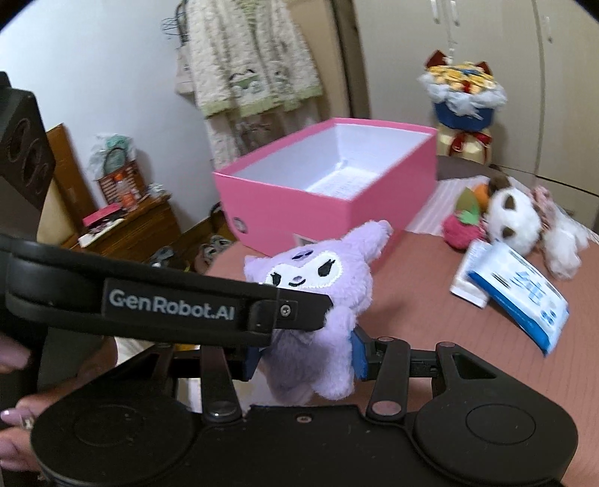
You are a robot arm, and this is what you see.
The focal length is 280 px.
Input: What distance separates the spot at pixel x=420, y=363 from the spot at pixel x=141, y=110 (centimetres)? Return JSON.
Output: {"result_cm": 162.6}
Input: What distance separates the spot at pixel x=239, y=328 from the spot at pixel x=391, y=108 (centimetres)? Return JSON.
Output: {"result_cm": 114.9}
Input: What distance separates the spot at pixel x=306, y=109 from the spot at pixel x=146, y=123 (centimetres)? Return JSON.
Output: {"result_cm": 86.1}
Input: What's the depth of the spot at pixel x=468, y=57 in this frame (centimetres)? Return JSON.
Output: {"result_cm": 63.8}
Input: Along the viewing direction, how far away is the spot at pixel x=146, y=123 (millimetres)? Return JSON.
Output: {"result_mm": 1194}
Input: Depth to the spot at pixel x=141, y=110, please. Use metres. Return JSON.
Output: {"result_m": 1.137}
